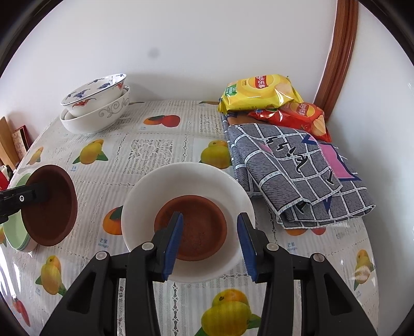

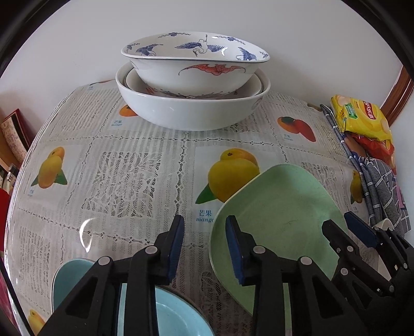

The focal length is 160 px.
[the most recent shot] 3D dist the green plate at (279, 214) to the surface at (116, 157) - 189 millimeters
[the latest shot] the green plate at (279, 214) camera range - 149 millimeters
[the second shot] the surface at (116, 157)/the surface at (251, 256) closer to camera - The surface at (251, 256)
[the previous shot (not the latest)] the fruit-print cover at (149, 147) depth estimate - 270 millimeters
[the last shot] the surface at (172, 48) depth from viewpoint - 186 millimeters
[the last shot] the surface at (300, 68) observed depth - 238 millimeters
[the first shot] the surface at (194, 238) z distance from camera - 139 millimeters
